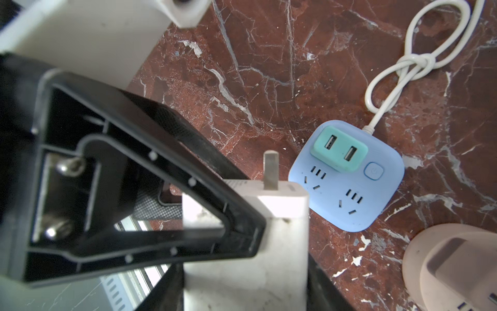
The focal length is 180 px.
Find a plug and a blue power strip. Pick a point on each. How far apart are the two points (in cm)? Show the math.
Plug: at (282, 249), depth ≈ 7.0 cm
Blue power strip: at (346, 183), depth ≈ 19.1 cm
Gap across the image ≈ 9.9 cm
Depth gap = 19.1 - 7.0 = 12.1 cm
Straight-line distance = sqrt(gap across the image^2 + depth gap^2) = sqrt(9.9^2 + 12.1^2) = 15.6 cm
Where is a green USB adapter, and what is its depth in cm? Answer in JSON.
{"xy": [338, 153], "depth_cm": 15.4}
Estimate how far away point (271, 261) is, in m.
0.070
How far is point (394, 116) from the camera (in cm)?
21.0
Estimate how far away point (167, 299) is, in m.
0.063
